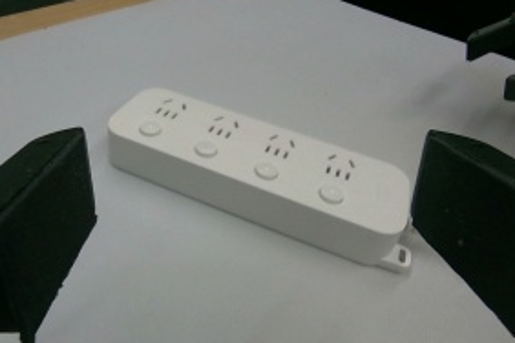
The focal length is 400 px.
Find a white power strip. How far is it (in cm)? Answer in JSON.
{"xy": [304, 187], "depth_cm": 24.5}
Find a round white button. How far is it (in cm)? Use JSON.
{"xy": [331, 192], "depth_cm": 24.1}
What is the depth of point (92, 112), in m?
0.333
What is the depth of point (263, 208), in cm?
24.8
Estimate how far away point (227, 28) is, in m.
0.493
